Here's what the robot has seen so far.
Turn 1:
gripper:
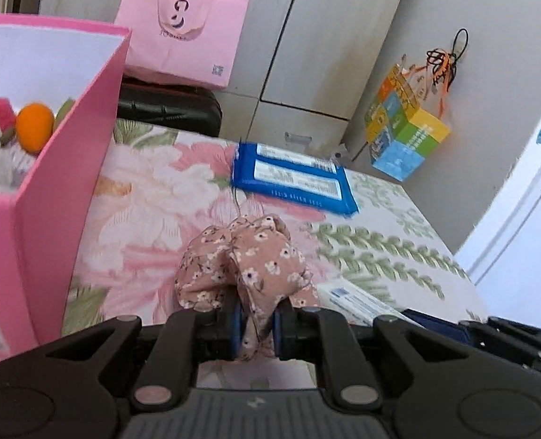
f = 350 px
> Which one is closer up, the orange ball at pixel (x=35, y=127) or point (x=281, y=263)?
It looks like point (x=281, y=263) is nearer.
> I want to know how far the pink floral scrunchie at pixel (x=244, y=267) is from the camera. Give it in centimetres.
The pink floral scrunchie at pixel (x=244, y=267) sits about 12.5 centimetres away.
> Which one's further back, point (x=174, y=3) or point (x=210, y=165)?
Looks like point (x=174, y=3).
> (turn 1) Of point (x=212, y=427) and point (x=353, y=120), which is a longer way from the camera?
Point (x=353, y=120) is farther.
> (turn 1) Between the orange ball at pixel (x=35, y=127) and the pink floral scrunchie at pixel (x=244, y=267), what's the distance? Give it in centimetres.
That's roughly 24.5 centimetres.
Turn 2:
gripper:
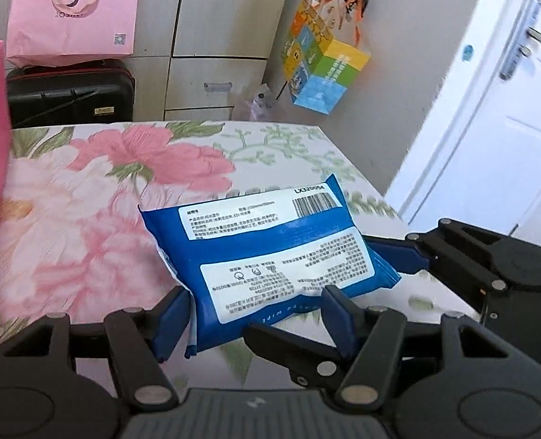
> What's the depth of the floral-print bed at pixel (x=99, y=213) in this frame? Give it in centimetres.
The floral-print bed at pixel (x=99, y=213) sits about 25.8 centimetres away.
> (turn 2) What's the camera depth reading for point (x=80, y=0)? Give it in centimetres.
It's 59.5 centimetres away.
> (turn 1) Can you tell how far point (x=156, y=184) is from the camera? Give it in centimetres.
29.0 centimetres.
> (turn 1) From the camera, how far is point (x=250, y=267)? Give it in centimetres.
Around 12.5 centimetres.
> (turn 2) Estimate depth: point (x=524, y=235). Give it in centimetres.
127.3 centimetres.
